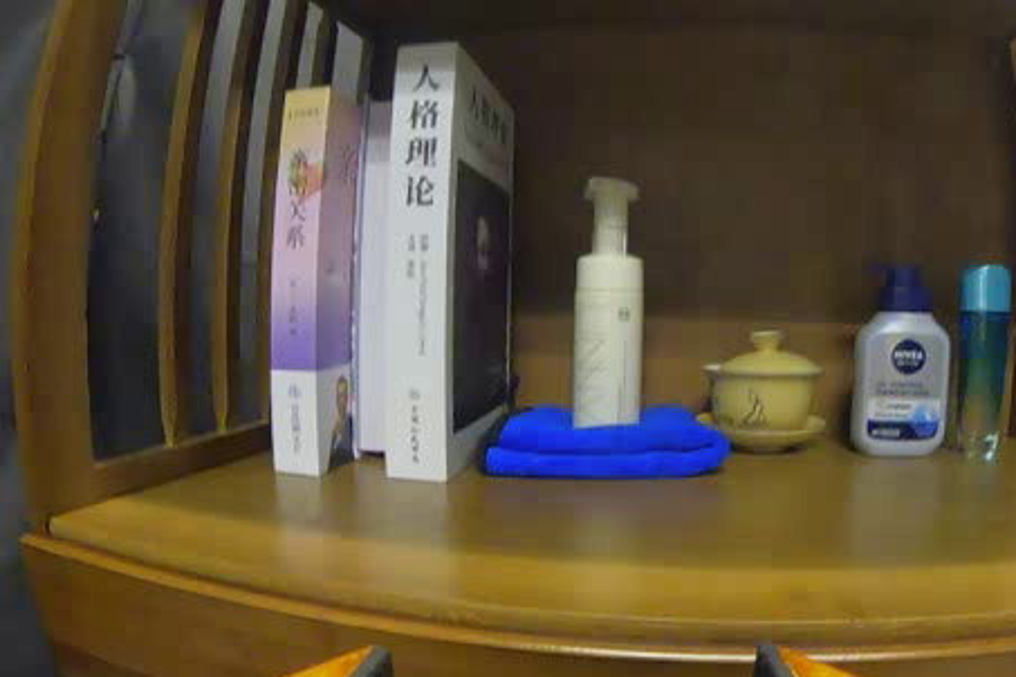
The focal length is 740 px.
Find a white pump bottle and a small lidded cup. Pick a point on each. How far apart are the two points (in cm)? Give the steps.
White pump bottle: at (608, 308), depth ≈ 44.6 cm
Small lidded cup: at (765, 391), depth ≈ 44.6 cm
Gap across the image ≈ 11.3 cm
Depth gap = 44.6 - 44.6 = 0.0 cm
Total distance = √(gap across the image² + depth gap²) = √(11.3² + 0.0²) = 11.3 cm
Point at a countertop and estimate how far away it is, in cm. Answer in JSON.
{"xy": [687, 532], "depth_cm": 30.1}
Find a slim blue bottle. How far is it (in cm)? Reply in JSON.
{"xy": [983, 359], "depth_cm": 43.3}
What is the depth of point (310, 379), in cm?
36.8
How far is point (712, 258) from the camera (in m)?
0.536
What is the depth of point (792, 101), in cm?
51.7
